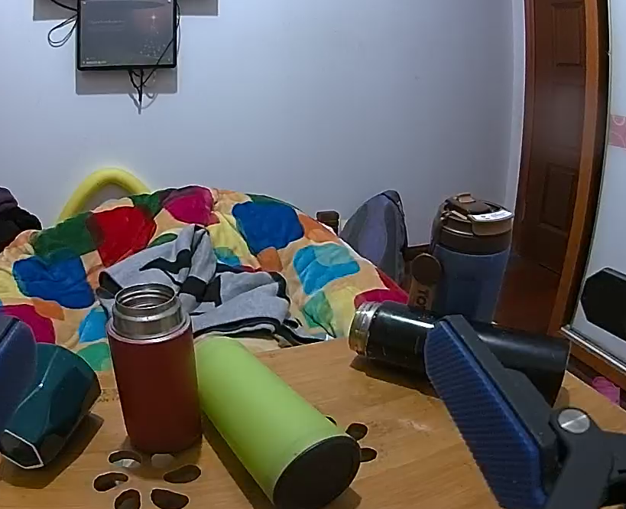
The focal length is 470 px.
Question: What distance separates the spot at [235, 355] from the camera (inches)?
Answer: 15

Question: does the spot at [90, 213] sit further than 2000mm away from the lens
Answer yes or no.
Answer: no

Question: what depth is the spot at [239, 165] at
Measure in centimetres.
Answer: 203

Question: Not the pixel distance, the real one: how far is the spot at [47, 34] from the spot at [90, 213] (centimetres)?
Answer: 114

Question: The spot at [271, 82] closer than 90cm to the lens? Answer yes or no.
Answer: no

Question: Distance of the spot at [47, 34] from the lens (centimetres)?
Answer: 151

